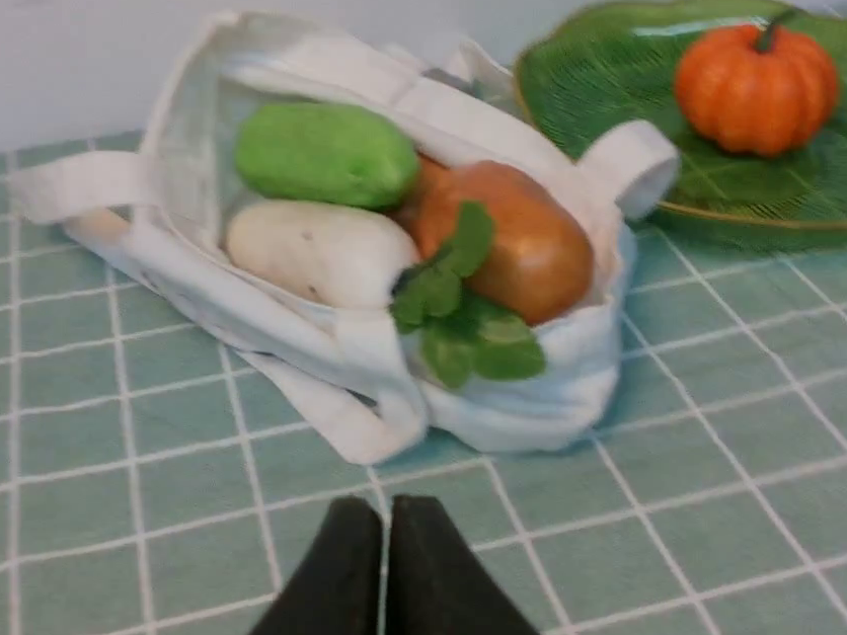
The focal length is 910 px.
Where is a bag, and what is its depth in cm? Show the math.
Location: (332, 353)
Edges: (145, 132), (620, 347)
Span in the image = √((620 - 145)² + (347 - 132)²) = 521 px
Actual span ≈ 22.7 cm
Depth = focal length × actual span / span in the image = 910 × 22.7 / 521 = 39.6 cm
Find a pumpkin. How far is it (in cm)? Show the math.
Location: (755, 85)
Edges: (732, 27), (784, 152)
Span in the image = √((784 - 732)² + (152 - 27)²) = 135 px
Actual span ≈ 8.1 cm
Depth = focal length × actual span / span in the image = 910 × 8.1 / 135 = 54.6 cm
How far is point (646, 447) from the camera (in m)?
0.38
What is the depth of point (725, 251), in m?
0.47
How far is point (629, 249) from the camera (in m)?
0.42
